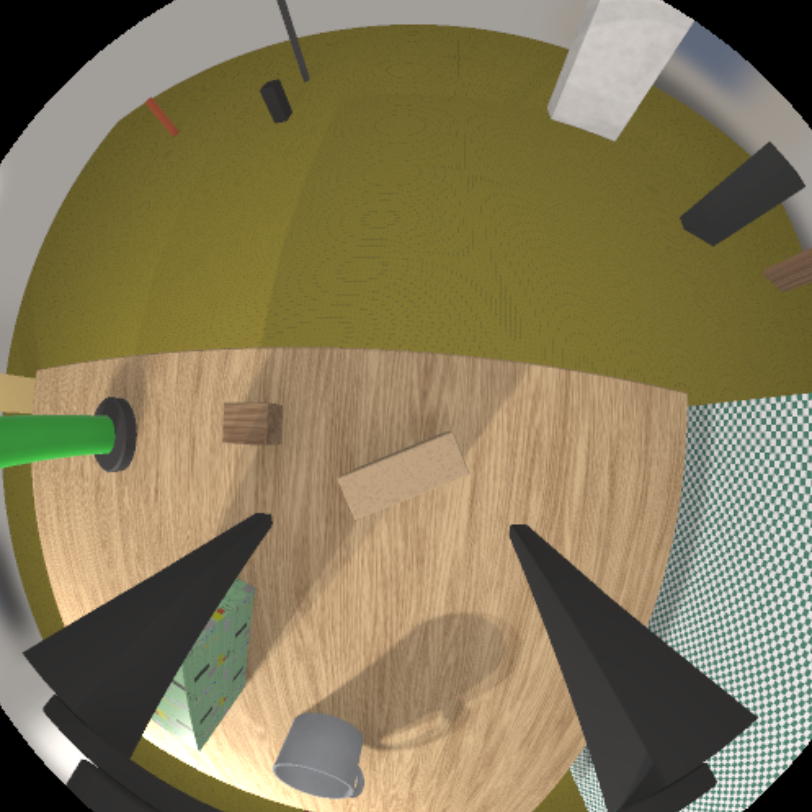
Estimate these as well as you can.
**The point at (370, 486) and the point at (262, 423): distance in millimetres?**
104

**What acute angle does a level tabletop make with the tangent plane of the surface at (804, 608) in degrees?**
90

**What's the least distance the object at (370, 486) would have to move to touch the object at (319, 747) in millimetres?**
286

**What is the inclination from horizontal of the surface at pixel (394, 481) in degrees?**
0

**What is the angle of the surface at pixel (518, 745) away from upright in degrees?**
90

